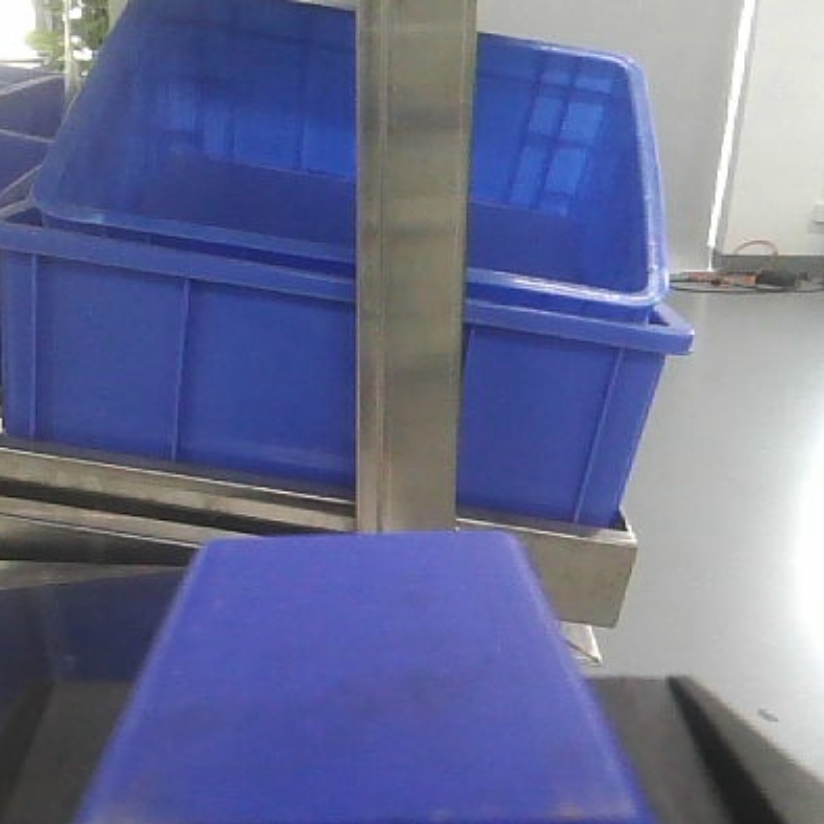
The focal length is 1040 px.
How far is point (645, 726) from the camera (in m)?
0.100
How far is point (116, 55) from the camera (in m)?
0.808
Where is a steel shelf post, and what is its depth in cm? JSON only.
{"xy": [413, 252], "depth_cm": 62.9}
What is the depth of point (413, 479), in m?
0.684
